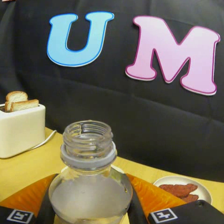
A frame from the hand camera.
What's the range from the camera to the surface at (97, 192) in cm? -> 9.2 cm or so.
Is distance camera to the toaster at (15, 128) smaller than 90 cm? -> Yes
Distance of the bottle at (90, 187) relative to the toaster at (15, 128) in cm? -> approx 41.3 cm
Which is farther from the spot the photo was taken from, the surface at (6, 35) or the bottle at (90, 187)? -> The surface at (6, 35) is more distant.
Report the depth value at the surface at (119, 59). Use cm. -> About 54.5 cm from the camera.
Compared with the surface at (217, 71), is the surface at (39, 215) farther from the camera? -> No
